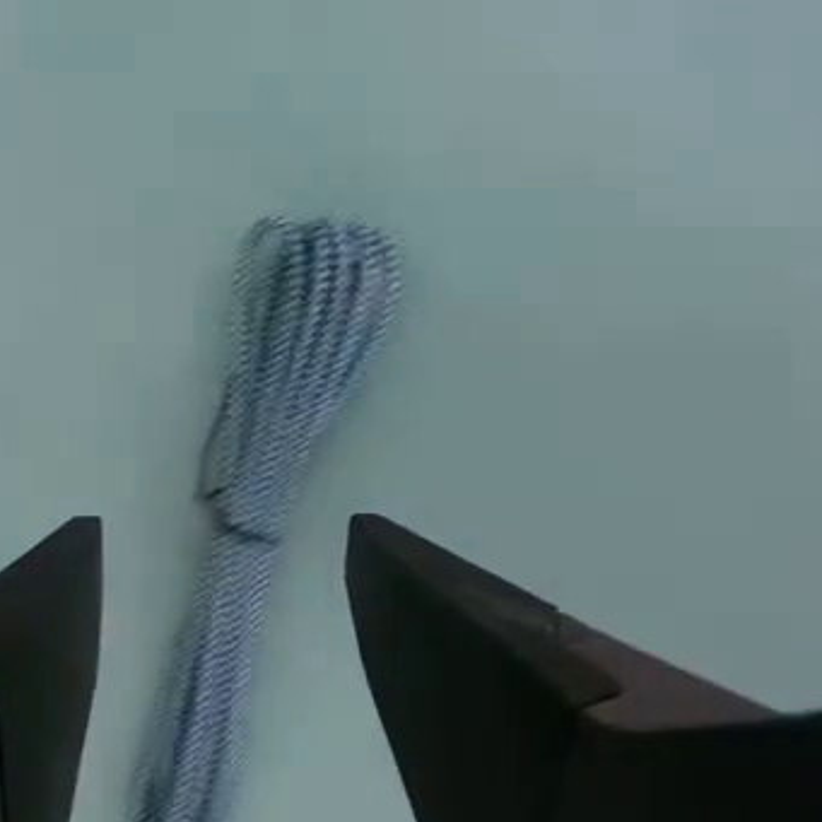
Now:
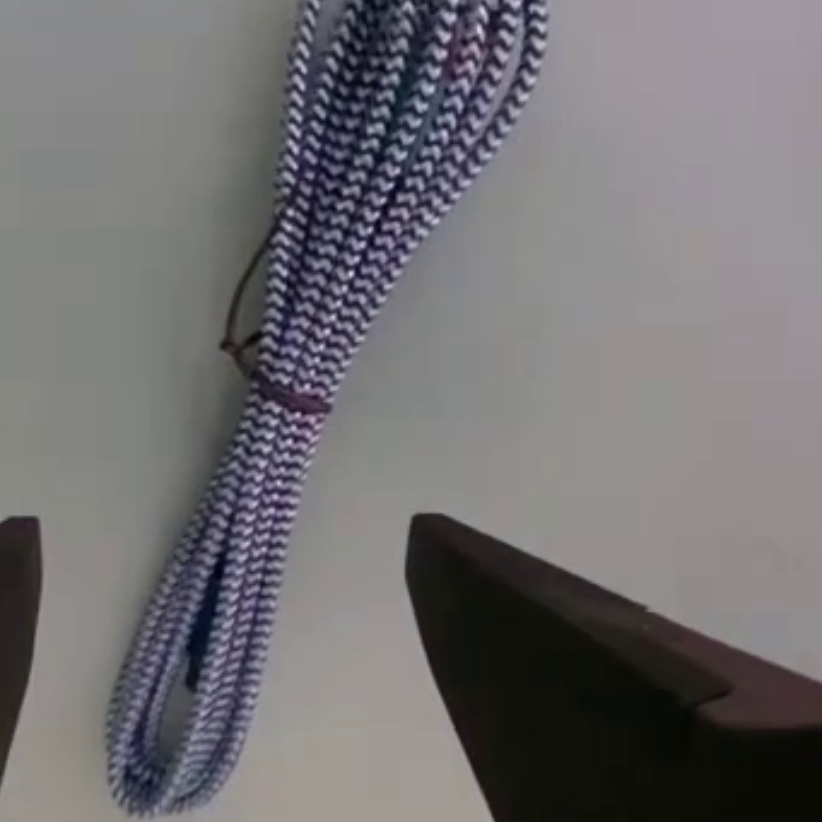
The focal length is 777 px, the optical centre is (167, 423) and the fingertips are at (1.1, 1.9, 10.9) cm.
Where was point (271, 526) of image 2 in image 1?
[242, 625]
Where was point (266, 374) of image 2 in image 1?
[230, 518]
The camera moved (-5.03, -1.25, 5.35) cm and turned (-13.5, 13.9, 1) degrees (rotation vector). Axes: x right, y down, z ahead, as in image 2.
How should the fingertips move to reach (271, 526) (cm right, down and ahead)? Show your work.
Match in image 1: (242, 625)
Lens distortion: small
With the camera's turn undone = (242, 625) rotated by (13.5, -13.9, -1) degrees = (54, 438)
Parallax in x = 54 − 271 = -217 px
Pixels from centre = 54 − 167 = -113 px
Depth = (focal length × move right − pixels from centre × move ahead) / parallax = (777 × (-5.03) − (-113) × 5.35) / (-217) = (-3908.31 − (-604.55)) / (-217) = -3303.76 / (-217) = 15.2 cm
Right of the camera = (x − centre x) × depth / focal length = (271 − 167) × 15.2 / 777 = 2.0 cm
Down from the camera = (y − centre y) × depth / focal length = (526 − 423) × 15.2 / 777 = 2.0 cm
Offset = (right, down, depth) − fingertips = (2.0, 2.0, 15.2) − (1.1, 1.9, 10.9) = (0.9, 0.1, 4.3) cm
If I closed now, would that point be between the fingertips? no
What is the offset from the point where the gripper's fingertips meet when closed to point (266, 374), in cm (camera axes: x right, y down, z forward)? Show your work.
Match in image 1: (230, 518)
Lens distortion: small
With the camera's turn undone = (230, 518) rotated by (13.5, -13.9, -1) degrees = (39, 334)
Parallax in x = 39 − 266 = -227 px
Pixels from centre = 39 − 167 = -128 px
Depth = (focal length × move right − pixels from centre × move ahead) / parallax = (777 × (-5.03) − (-128) × 5.35) / (-227) = (-3908.31 − (-684.8)) / (-227) = -3223.51 / (-227) = 14.2 cm
Right of the camera = (x − centre x) × depth / focal length = (266 − 167) × 14.2 / 777 = 1.8 cm
Down from the camera = (y − centre y) × depth / focal length = (374 − 423) × 14.2 / 777 = -0.9 cm
Offset = (right, down, depth) − fingertips = (1.8, -0.9, 14.2) − (1.1, 1.9, 10.9) = (0.7, -2.8, 3.3) cm
If I closed now, would that point be between the fingertips? no
